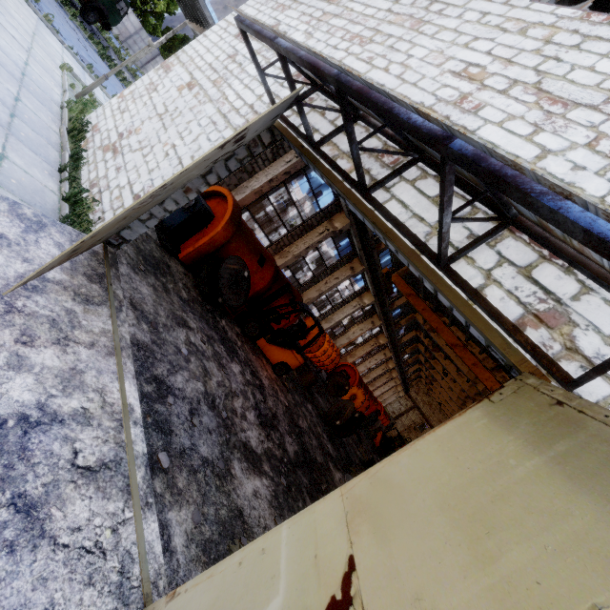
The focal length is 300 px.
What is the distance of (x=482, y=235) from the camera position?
10.2 ft

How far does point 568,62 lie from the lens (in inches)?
153

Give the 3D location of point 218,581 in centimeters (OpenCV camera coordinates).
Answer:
(-69, 221, 243)

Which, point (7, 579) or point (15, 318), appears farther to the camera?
point (15, 318)

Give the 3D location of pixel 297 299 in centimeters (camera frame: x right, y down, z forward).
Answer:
(-33, -24, 1391)

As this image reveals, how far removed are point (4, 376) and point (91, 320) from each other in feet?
4.52

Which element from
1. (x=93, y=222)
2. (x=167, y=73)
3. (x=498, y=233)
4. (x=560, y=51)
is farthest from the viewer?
(x=167, y=73)

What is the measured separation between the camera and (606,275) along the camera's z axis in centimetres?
258

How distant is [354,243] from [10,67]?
1564 centimetres

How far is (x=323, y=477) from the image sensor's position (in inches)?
361

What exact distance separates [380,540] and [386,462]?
0.63 m

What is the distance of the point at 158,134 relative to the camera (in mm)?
7055

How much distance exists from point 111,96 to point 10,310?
17.3 meters

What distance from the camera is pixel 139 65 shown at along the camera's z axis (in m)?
41.9

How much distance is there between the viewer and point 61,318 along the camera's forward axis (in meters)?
3.97

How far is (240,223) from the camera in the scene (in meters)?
9.70

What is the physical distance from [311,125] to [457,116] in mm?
2269

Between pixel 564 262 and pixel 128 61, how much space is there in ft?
46.2

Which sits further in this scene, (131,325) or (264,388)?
(264,388)

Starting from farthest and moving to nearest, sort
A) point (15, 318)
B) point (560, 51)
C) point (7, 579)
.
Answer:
point (560, 51) > point (15, 318) > point (7, 579)

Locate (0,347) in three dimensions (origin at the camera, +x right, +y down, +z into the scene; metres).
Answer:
(-3.17, 0.44, 3.18)

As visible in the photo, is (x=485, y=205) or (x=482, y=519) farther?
(x=485, y=205)

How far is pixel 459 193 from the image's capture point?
11.6 feet
